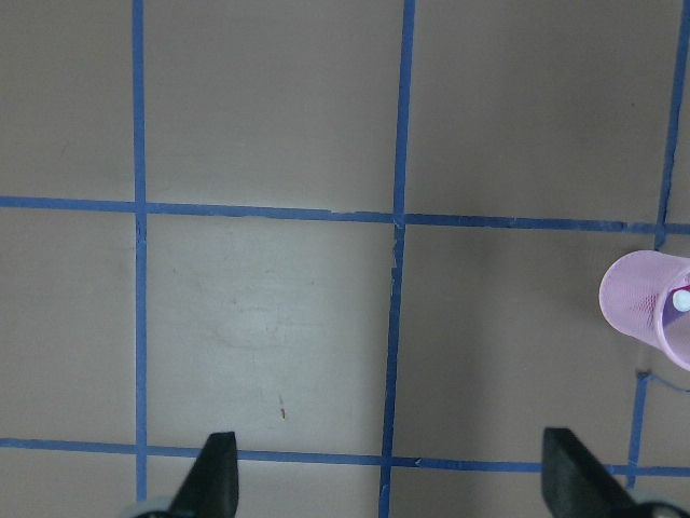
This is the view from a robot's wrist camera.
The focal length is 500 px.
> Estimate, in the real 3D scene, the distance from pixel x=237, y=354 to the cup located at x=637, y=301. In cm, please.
Straight line: 35.4 cm.
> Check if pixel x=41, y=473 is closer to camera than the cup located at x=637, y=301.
no
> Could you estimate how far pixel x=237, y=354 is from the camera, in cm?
It's 48.2 cm away.
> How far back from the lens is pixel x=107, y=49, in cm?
Estimated at 45.0 cm.
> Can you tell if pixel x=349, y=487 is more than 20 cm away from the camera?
yes
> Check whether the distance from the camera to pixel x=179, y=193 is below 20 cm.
no
